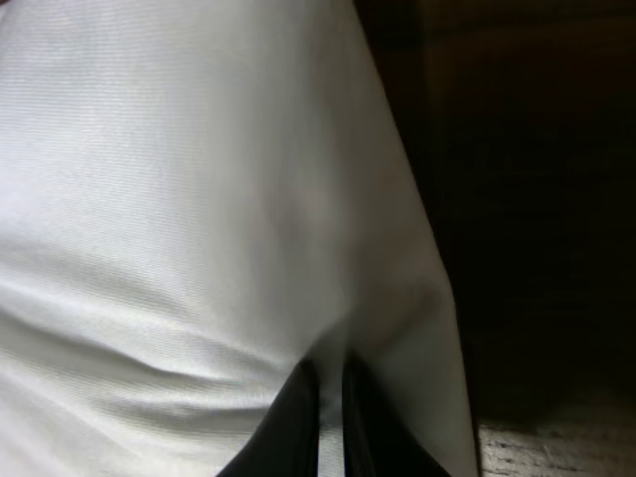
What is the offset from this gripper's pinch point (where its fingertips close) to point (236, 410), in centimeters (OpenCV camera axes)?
(-2.2, 0.7, 1.0)

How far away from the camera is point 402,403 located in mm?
89

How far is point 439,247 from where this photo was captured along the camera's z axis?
0.273ft

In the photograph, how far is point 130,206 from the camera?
104mm

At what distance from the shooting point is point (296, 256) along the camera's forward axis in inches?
3.54

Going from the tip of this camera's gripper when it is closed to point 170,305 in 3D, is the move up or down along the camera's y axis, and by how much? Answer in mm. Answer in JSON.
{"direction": "up", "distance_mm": 18}

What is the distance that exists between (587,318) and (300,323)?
5.5cm

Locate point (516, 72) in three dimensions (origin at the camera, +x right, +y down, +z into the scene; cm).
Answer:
(3.4, -2.9, 7.2)

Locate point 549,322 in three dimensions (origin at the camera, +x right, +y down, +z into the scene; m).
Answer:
(0.043, 0.016, 0.078)

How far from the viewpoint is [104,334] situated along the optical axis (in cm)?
11.7

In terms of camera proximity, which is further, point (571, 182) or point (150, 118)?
point (150, 118)

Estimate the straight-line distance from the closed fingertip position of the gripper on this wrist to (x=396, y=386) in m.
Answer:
0.016

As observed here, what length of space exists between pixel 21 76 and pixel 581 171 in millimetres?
125

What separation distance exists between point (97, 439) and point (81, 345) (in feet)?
0.096

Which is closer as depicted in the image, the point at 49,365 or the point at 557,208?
the point at 557,208

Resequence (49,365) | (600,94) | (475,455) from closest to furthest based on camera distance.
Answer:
1. (600,94)
2. (475,455)
3. (49,365)

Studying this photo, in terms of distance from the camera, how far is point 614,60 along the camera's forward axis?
6.7cm

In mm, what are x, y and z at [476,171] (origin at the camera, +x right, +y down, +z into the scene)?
(29, -12, 78)

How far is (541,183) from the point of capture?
0.244 ft

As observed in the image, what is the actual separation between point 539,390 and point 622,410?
0.014 meters

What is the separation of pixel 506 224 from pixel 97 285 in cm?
10.0

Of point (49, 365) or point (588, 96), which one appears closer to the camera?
point (588, 96)

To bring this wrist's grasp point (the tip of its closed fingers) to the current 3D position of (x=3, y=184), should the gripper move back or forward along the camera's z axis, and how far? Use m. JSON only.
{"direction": "forward", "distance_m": 0.022}

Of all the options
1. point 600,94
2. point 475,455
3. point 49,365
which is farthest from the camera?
point 49,365

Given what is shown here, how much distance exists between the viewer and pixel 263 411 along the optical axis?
0.102 meters

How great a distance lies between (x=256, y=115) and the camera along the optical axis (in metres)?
0.086

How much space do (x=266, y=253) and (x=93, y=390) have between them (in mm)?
72
